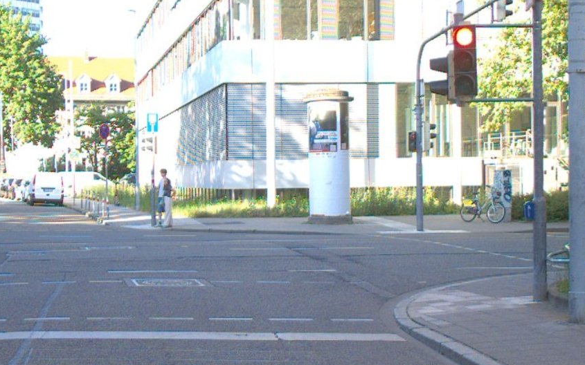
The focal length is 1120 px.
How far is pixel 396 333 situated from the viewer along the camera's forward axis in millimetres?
11772

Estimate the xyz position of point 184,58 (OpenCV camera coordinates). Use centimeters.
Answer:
(-601, -658, 6171)

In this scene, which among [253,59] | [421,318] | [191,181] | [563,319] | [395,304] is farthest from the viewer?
[191,181]

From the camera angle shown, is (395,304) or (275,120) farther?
(275,120)

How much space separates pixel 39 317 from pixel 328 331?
325cm

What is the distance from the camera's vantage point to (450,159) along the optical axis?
161 ft

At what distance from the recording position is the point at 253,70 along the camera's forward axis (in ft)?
155

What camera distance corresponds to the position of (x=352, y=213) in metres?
40.6

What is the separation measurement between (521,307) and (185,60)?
164 feet

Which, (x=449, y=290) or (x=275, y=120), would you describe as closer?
(x=449, y=290)

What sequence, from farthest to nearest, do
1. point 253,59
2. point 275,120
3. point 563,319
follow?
point 253,59, point 275,120, point 563,319

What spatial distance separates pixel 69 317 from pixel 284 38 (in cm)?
4071

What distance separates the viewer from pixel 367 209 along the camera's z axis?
40.8 meters

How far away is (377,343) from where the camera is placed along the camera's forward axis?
1110 cm

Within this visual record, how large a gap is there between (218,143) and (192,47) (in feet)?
36.4

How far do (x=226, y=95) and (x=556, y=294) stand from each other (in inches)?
1363

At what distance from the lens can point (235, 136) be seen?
155ft

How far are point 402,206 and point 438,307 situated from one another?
1076 inches

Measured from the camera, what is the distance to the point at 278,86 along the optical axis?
4749cm

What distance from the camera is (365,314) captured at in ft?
43.7

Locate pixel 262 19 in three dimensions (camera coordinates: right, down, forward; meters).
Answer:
(-1.31, -6.59, 47.45)

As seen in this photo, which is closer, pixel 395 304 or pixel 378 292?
pixel 395 304

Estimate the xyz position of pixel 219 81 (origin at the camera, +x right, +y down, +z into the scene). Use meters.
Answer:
(-3.11, -4.15, 47.75)
